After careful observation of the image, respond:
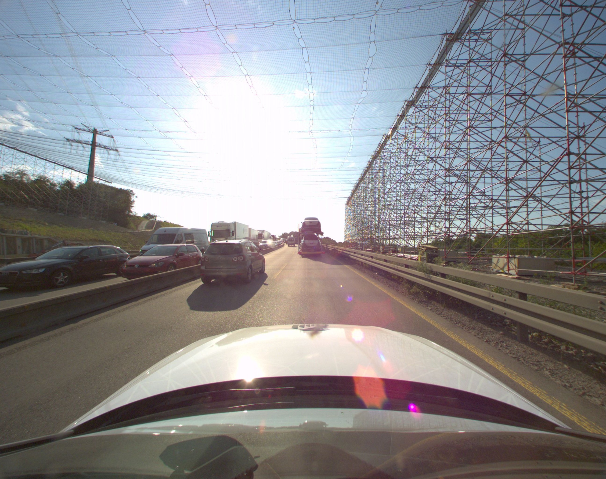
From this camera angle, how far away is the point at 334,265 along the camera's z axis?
1387 cm

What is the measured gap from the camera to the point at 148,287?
6591 millimetres

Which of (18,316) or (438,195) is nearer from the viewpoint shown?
(18,316)

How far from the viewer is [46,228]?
62184 mm

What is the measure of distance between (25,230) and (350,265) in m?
80.7

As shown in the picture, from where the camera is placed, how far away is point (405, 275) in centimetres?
670

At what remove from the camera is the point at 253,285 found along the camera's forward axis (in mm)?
7757

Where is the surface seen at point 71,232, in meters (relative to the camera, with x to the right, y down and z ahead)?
(-71.41, -1.68, 68.71)

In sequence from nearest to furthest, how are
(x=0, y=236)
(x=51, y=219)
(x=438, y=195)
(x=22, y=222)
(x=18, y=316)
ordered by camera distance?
(x=18, y=316) < (x=438, y=195) < (x=0, y=236) < (x=22, y=222) < (x=51, y=219)

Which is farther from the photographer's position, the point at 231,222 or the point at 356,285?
the point at 231,222

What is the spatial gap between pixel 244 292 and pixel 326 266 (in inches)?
271

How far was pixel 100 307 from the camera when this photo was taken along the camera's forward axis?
514 cm

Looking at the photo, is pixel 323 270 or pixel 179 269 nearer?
pixel 179 269

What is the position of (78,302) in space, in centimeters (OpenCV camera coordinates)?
(-479, 132, 474)

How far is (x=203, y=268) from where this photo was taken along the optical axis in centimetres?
706

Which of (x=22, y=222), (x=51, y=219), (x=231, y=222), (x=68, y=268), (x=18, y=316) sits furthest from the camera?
(x=51, y=219)

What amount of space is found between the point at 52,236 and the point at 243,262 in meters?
82.5

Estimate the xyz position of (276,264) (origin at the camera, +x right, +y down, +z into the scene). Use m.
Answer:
(-1.99, 1.68, 14.82)

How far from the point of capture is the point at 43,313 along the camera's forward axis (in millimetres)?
4098

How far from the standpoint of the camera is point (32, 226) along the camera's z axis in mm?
58767

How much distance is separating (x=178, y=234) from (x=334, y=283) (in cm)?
1308

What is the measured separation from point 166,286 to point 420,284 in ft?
25.7

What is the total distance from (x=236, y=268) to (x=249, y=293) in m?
1.00
